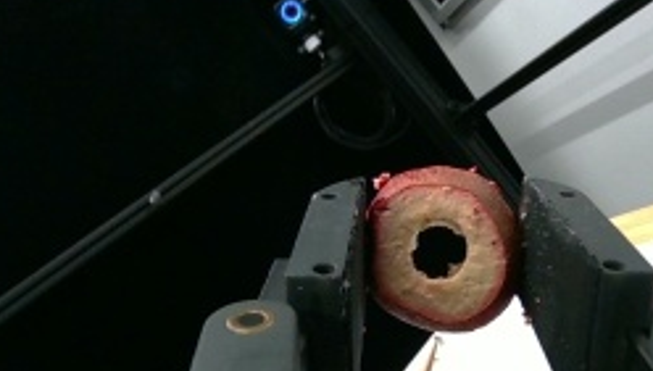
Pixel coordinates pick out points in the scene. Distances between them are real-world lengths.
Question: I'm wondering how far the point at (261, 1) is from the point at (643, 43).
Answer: About 0.99 m

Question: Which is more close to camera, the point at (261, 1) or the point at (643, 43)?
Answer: The point at (643, 43)

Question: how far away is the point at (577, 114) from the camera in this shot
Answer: About 1.58 m

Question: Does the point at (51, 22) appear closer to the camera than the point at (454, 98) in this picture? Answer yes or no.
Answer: Yes

